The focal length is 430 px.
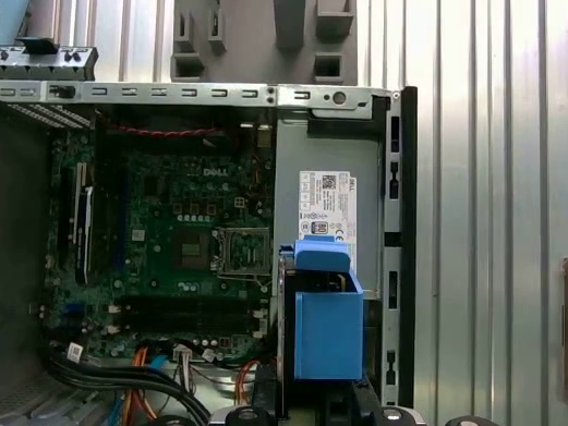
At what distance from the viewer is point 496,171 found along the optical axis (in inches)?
18.69

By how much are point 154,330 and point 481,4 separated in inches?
20.20

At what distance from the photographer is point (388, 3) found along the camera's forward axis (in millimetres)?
487

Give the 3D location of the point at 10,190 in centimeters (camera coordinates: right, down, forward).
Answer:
(-25.5, -2.1, 39.9)

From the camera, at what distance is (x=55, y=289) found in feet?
1.514

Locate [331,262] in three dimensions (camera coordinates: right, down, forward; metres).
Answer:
(0.015, 0.015, 0.132)

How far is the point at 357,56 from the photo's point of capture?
48.0 cm

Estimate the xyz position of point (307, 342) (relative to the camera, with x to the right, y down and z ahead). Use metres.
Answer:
(0.007, 0.038, 0.126)

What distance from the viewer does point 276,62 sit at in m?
0.479

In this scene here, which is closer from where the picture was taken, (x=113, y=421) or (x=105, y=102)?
(x=105, y=102)

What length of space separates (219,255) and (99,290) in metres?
0.134

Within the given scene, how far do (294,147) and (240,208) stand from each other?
15.4 centimetres

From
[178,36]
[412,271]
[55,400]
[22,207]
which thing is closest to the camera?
[412,271]

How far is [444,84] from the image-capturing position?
1.578 ft

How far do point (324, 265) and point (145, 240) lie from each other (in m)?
0.367

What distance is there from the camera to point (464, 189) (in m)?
0.475

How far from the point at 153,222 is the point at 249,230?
0.104m

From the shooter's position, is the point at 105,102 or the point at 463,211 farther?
the point at 463,211

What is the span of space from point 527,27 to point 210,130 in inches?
15.65

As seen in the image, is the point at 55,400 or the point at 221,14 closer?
the point at 55,400

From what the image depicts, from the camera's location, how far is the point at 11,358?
0.415 m

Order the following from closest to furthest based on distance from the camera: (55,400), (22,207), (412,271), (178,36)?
(412,271) < (55,400) < (22,207) < (178,36)

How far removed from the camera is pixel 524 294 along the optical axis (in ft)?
1.538
